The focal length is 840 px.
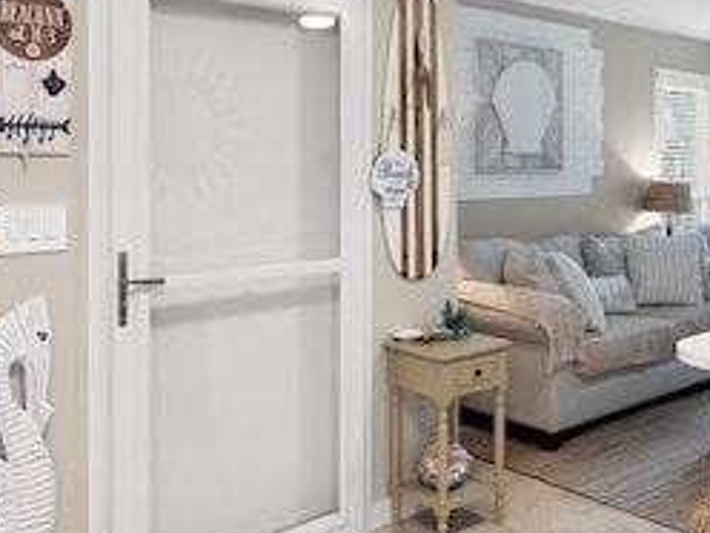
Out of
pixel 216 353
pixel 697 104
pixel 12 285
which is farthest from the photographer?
pixel 697 104

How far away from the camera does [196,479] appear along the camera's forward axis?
9.59 feet

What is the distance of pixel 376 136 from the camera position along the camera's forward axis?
3.12 metres

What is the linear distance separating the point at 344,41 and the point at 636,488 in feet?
7.27

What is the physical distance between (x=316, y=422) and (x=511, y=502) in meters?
0.93

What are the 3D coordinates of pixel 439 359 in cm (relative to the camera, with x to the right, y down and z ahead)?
(31, 32, 304)

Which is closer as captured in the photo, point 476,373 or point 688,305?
point 476,373

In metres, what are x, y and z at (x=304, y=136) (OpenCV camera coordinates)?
(-0.17, -0.47, 3.01)

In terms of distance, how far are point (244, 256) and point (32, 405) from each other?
0.78 meters

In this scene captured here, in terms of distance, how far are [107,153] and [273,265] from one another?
2.29 feet

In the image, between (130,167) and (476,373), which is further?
(476,373)

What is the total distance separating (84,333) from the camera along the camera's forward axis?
2579 mm

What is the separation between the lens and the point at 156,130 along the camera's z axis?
106 inches

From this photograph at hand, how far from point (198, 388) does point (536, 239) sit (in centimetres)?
300

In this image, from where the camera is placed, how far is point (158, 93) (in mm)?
2669

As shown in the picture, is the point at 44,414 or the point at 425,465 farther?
the point at 425,465

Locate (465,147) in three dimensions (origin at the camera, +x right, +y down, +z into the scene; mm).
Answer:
(666, -713, 4888)

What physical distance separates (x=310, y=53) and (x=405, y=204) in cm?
68

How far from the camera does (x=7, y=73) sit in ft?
7.68

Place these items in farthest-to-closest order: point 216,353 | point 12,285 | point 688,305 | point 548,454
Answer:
point 688,305
point 548,454
point 216,353
point 12,285

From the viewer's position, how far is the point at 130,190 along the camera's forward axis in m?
2.60

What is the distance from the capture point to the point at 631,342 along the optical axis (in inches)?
170

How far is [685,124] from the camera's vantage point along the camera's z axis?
6694 mm
